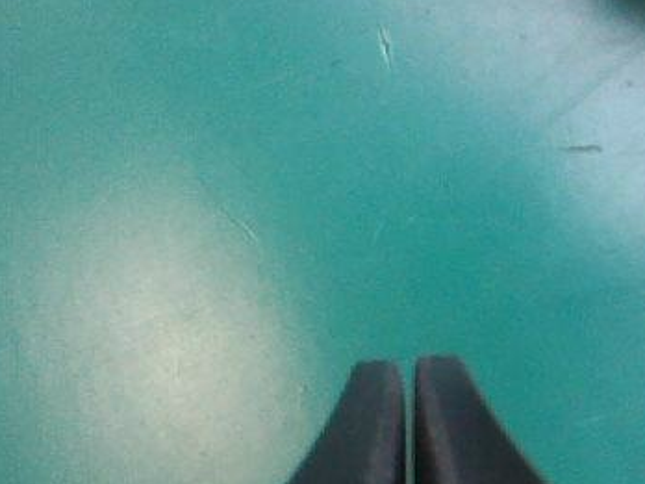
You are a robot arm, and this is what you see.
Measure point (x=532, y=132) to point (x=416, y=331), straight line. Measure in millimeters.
57 mm

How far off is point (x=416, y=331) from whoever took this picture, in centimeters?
22.8 cm

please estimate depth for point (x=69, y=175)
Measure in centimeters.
24.1 cm

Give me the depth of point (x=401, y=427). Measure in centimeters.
9.9 cm

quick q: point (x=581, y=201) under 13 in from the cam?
Yes

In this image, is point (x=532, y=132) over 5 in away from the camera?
Yes

